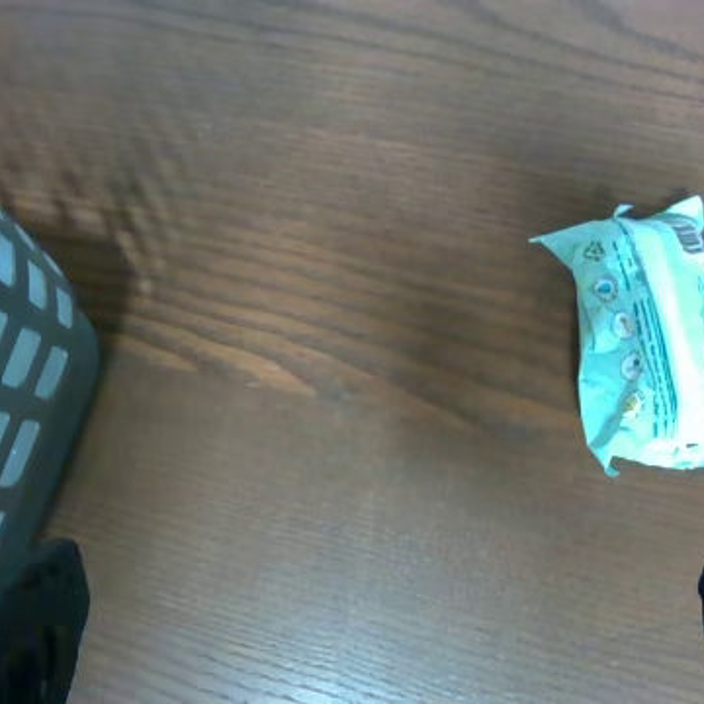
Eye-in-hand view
What distance along the pointing axis separates the jaws from the pale green packet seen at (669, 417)? A rough figure will do. Spell it out. Answer: One hundred forty-one millimetres.
Relative to my gripper, is the pale green packet on the left or the right? Answer: Right.
